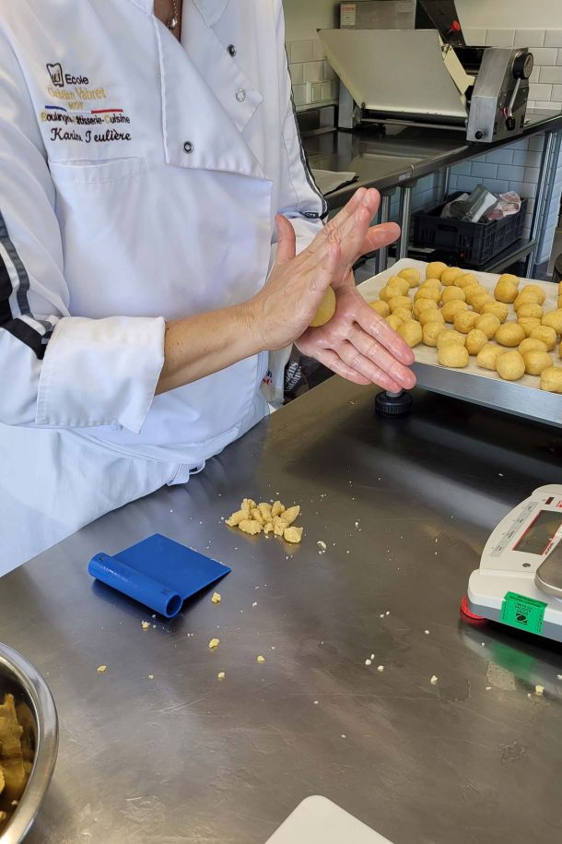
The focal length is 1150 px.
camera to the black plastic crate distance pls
The camera is 475 cm from the black plastic crate.
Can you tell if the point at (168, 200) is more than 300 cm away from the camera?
no
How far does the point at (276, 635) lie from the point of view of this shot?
Close to 168 cm.
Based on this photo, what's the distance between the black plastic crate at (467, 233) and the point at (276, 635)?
~335 cm
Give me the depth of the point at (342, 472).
It's roughly 205 cm from the lens.
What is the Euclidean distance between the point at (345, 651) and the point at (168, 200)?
Approximately 82 cm.
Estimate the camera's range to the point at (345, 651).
Looks like 165 cm.
